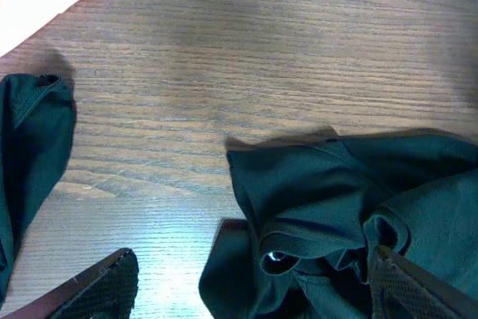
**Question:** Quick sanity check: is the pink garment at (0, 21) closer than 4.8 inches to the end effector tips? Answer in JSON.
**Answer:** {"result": false}

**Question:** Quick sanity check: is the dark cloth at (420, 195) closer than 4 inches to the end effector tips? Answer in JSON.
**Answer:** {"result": false}

